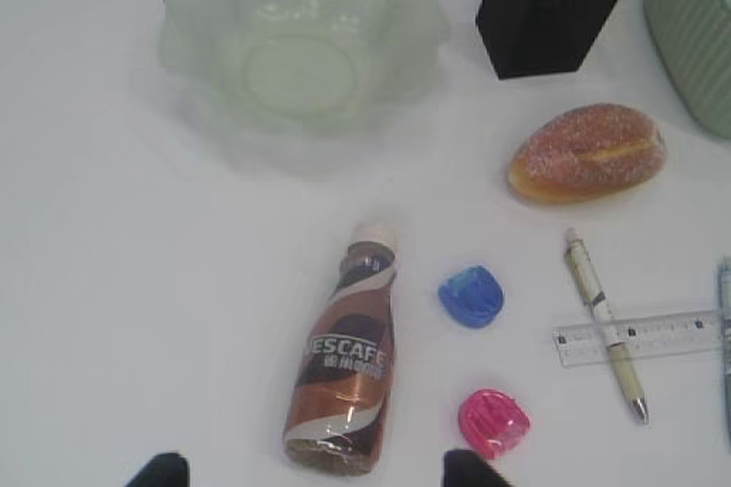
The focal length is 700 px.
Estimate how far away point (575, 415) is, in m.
0.457
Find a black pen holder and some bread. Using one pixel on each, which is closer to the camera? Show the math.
Black pen holder: pixel (531, 36), depth ~ 54.2 cm
Bread: pixel (601, 149), depth ~ 48.4 cm
Depths: 48.4 < 54.2
Closer: bread
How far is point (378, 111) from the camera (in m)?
0.552
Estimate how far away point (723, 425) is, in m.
0.460
